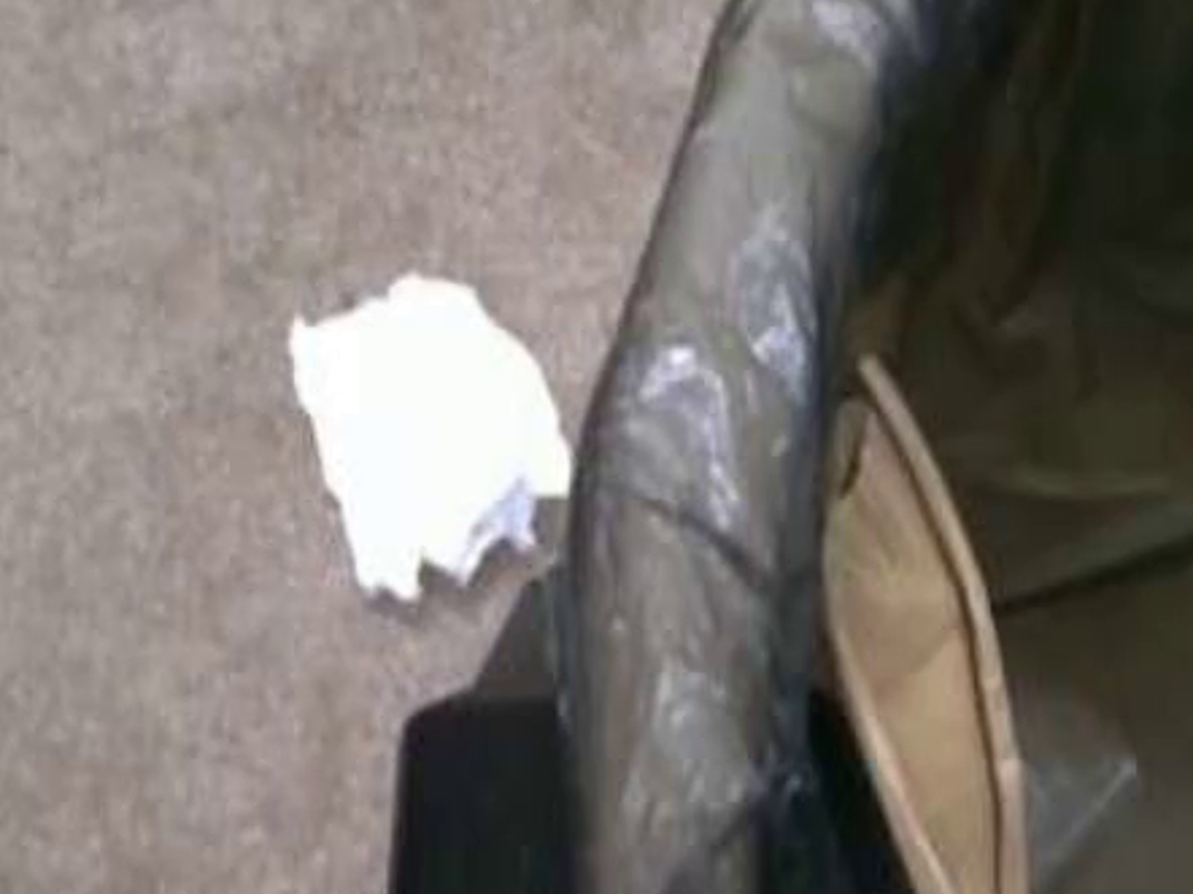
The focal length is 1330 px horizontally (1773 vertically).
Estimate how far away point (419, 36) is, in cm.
61.6
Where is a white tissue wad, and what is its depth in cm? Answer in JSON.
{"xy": [422, 395], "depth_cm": 51.2}
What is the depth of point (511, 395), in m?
0.510
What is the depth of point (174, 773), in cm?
46.4
